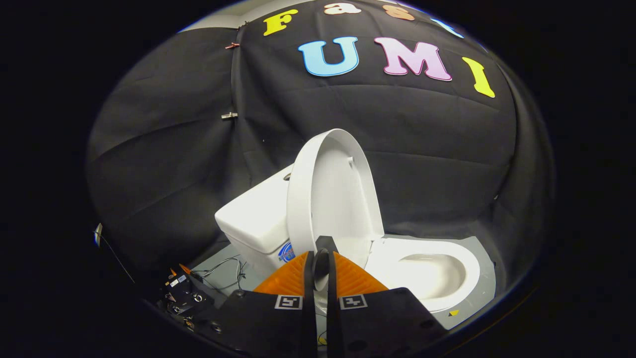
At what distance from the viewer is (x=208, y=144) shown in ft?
2.734

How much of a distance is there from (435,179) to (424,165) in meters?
0.119

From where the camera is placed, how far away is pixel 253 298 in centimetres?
6.2

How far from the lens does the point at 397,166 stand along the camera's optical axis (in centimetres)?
78.5

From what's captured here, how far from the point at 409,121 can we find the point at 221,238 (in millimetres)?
1487

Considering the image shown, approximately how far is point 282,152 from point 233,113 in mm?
519

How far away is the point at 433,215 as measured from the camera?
0.826 metres

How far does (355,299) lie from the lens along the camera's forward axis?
0.217 feet

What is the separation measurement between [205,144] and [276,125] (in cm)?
49.1

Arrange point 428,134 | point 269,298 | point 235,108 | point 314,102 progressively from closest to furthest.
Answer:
point 269,298 < point 428,134 < point 314,102 < point 235,108

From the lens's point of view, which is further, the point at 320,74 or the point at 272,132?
the point at 272,132

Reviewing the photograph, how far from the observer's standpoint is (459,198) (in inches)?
28.20

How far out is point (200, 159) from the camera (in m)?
0.807

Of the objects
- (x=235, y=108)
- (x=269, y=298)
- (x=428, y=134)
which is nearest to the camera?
(x=269, y=298)

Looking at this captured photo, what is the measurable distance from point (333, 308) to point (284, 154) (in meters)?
1.036

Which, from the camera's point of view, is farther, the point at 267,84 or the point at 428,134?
the point at 267,84

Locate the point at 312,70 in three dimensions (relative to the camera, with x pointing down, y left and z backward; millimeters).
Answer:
(-720, 58, -679)

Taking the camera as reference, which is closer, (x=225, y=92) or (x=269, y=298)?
(x=269, y=298)

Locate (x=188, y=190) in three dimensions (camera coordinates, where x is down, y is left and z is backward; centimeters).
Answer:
(3.3, 84.1, -76.2)

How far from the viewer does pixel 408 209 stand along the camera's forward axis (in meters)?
0.869

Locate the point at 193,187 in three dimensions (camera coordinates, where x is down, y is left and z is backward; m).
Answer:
(0.015, 0.824, -0.791)

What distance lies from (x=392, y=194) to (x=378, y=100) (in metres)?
0.586

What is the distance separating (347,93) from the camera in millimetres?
693
